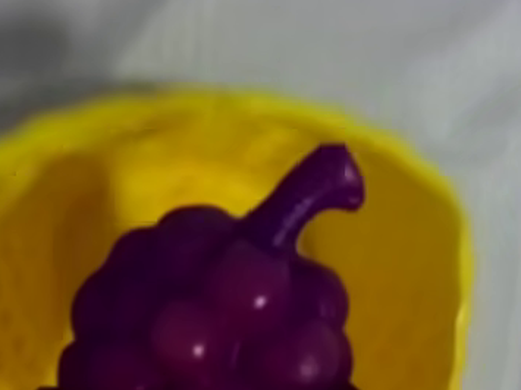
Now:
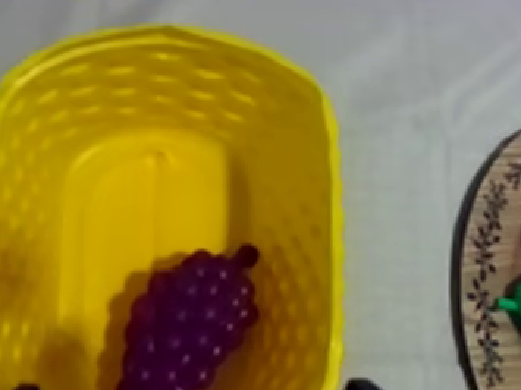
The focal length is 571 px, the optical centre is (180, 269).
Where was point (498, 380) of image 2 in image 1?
out of view
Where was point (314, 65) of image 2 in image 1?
[410, 54]
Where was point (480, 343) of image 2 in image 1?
out of view
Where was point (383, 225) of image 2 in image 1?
[475, 288]
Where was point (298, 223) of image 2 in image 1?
[388, 348]
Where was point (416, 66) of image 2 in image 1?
out of view
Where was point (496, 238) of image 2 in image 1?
out of view
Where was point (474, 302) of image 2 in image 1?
out of view
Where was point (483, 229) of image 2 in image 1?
out of view
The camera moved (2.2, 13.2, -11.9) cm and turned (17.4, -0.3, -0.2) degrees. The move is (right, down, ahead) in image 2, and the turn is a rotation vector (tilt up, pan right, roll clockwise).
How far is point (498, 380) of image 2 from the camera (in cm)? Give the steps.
Same point in image 1: out of view, so can't triangulate
Depth by eye ≈ 36.6 cm
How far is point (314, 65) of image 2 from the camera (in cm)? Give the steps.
Same point in image 1: (410, 54)
Lens distortion: too large to triangulate
Depth by eye ≈ 41.7 cm
